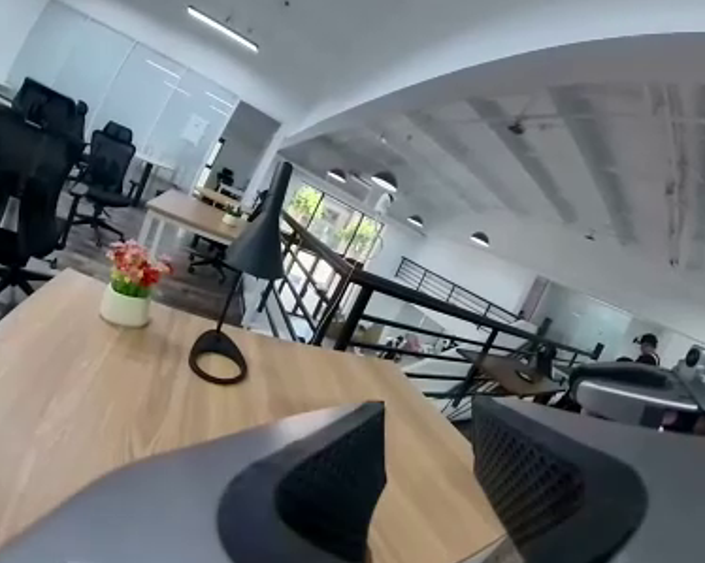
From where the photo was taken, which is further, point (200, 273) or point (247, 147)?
point (247, 147)

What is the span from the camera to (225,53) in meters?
3.976

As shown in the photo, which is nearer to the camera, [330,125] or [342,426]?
[342,426]

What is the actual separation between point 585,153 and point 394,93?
8.647 feet

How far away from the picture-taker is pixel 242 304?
2.840 meters

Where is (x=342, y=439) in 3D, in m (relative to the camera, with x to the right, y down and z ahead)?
(-0.005, 0.051, 0.089)

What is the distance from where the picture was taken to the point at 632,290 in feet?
11.898

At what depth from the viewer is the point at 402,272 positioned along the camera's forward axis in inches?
242.40

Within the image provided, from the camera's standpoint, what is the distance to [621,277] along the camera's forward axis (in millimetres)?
3791

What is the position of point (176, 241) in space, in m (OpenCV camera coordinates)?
(-2.313, -0.470, 3.590)

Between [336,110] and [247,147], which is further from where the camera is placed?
[247,147]

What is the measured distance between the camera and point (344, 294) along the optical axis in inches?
59.47

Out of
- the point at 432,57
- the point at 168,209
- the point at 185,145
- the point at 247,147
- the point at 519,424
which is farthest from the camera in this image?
the point at 247,147

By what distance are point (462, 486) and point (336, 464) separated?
2.343 ft

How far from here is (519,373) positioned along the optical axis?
6.417 feet

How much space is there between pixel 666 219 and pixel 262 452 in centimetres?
482.1

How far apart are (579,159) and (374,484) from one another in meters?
4.093

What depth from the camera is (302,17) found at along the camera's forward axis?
3.264 metres

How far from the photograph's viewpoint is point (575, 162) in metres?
2.747

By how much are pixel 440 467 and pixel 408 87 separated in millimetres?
1959

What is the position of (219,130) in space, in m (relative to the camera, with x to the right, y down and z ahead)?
(-2.427, -2.540, 4.579)

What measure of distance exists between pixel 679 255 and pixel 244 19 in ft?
26.596

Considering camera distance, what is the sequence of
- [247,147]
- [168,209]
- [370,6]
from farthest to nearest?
[247,147] → [370,6] → [168,209]
